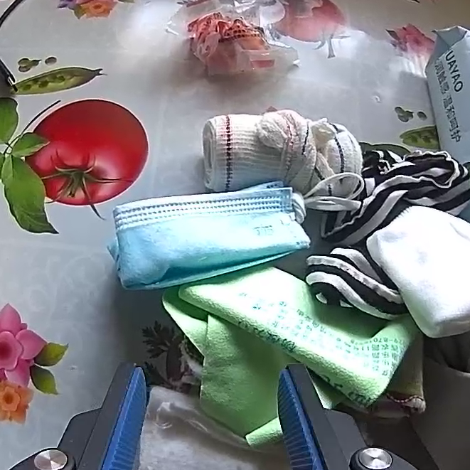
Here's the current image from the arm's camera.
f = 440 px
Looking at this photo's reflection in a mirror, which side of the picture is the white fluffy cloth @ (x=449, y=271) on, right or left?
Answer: left
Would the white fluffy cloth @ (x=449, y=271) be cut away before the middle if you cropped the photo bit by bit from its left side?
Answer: no
